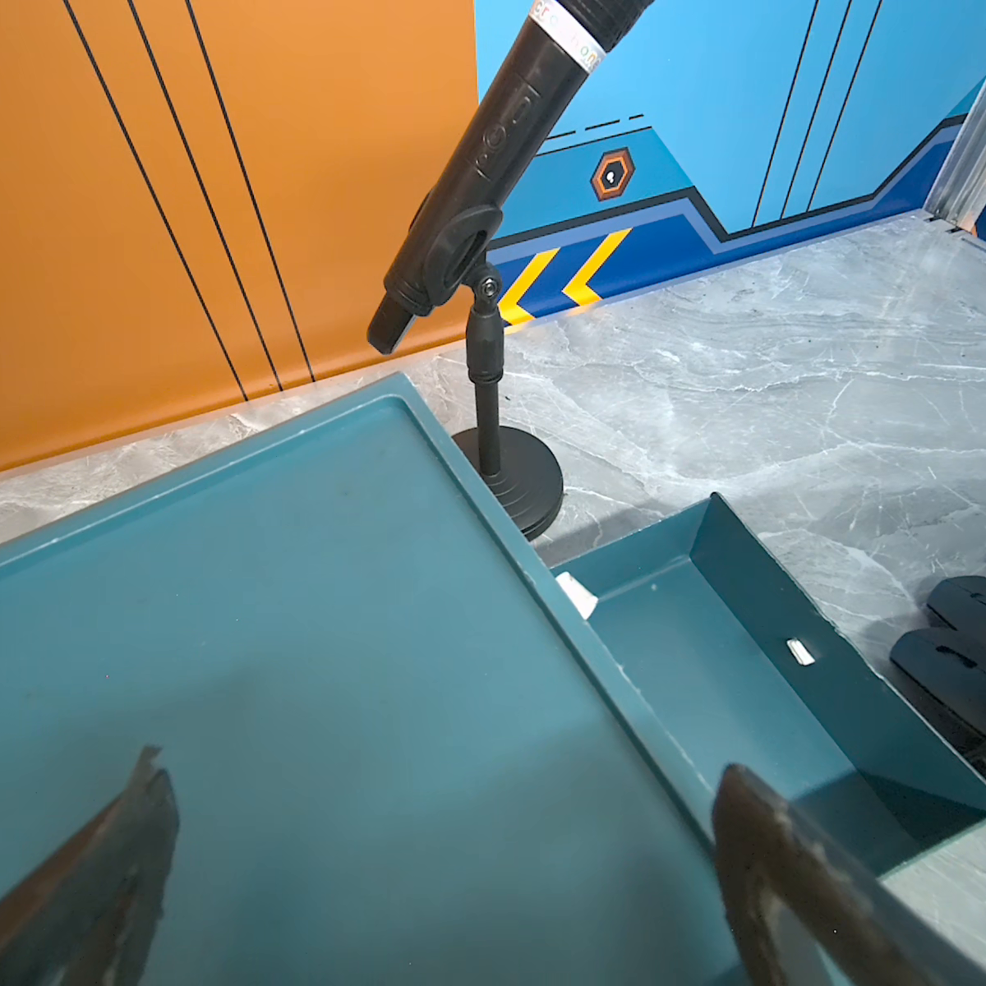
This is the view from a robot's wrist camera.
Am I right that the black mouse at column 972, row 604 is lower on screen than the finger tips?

No

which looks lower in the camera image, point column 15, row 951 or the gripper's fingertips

Point column 15, row 951

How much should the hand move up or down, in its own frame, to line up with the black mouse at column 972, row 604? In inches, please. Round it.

Down by 5 inches

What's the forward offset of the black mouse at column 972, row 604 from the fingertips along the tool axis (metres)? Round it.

0.20 metres

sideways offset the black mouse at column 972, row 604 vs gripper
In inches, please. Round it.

Right by 12 inches

